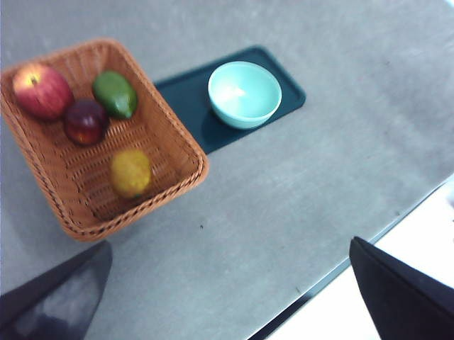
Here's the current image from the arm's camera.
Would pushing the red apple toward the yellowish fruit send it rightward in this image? yes
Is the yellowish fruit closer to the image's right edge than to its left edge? no
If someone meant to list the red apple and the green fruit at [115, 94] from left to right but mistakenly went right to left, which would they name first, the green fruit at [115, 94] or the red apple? the green fruit
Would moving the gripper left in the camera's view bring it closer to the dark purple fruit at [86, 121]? yes
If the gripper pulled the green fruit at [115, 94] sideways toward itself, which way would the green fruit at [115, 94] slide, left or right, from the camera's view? right
